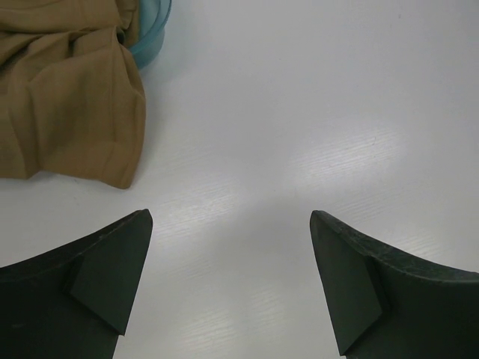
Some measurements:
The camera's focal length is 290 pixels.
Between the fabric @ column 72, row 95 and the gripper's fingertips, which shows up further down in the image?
The gripper's fingertips are further down in the image.
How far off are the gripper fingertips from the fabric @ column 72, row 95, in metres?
That's about 0.251 metres.
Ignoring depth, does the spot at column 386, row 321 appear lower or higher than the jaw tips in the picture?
The spot at column 386, row 321 is lower in the picture.
